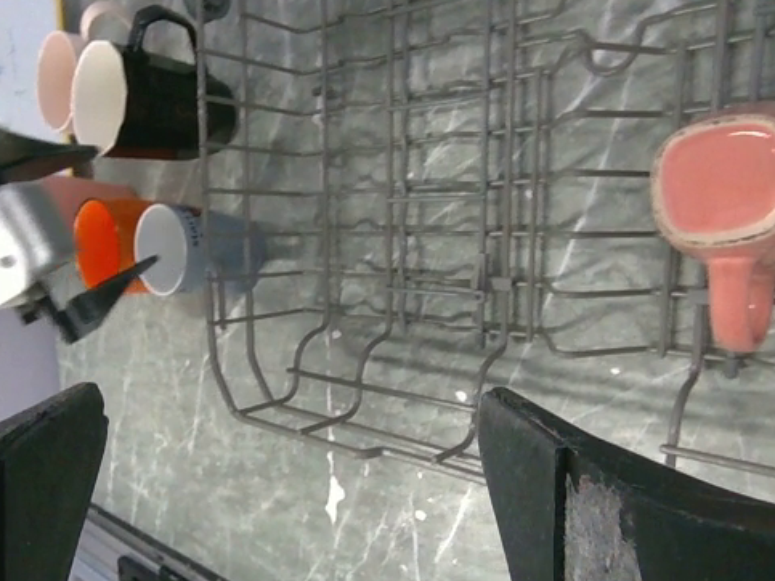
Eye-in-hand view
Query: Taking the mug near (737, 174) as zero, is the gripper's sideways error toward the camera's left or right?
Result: Left.
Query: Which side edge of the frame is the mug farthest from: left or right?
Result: Left.
